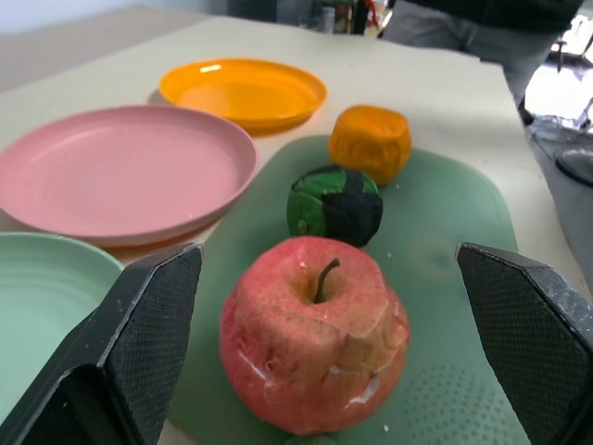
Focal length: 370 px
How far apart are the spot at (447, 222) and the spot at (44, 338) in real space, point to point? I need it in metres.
0.270
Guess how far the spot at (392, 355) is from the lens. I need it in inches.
5.2
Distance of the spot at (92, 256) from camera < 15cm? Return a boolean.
False
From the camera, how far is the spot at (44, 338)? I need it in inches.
7.1
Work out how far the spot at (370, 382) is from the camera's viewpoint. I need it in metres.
0.128
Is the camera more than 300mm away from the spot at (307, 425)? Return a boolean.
False
